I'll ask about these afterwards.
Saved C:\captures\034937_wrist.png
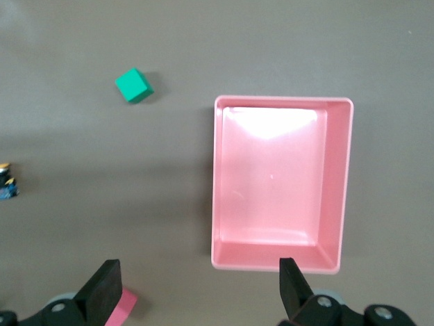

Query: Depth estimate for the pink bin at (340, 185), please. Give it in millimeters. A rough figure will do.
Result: About 500mm.
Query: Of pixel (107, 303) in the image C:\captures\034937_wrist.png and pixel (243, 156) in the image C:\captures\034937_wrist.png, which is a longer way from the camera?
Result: Pixel (243, 156) in the image C:\captures\034937_wrist.png.
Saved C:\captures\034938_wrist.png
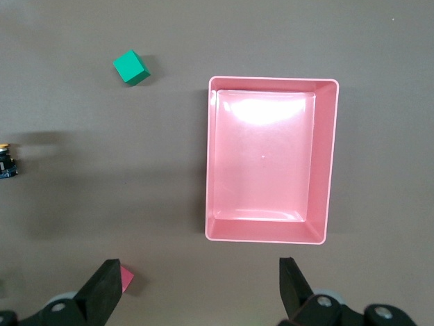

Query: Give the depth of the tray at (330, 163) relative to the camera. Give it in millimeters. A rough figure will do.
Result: About 518mm.
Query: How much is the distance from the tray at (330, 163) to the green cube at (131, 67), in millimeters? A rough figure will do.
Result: About 444mm.
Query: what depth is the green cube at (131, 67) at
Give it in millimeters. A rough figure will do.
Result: About 551mm.
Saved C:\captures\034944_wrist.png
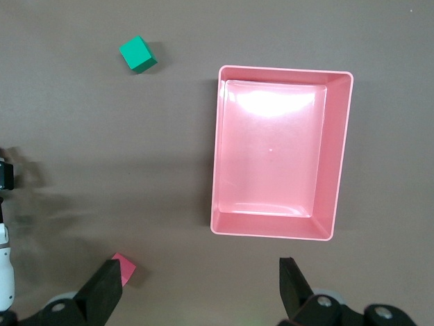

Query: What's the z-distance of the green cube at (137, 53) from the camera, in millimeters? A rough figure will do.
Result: About 532mm.
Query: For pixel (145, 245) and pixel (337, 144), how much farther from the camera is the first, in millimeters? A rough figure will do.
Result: About 127mm.
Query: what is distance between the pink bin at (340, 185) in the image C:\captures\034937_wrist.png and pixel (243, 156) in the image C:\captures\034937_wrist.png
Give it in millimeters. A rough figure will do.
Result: About 202mm.
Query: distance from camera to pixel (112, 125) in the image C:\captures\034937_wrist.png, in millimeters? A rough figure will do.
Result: About 592mm.
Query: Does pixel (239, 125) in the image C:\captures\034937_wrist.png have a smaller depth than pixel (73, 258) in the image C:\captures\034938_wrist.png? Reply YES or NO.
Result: YES.
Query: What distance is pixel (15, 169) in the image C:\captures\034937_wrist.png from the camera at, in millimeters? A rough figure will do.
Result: About 617mm.
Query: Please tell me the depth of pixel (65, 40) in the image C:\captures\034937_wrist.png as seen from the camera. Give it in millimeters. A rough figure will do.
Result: About 574mm.
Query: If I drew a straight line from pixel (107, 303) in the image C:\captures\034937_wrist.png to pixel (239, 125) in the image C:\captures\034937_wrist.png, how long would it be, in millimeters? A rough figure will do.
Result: About 481mm.
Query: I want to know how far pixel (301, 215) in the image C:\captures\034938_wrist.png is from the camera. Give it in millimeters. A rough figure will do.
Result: About 629mm.
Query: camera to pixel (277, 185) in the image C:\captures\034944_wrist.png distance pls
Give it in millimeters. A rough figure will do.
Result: About 616mm.
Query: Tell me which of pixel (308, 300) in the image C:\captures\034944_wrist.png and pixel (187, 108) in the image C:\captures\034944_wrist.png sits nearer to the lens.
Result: Pixel (308, 300) in the image C:\captures\034944_wrist.png.
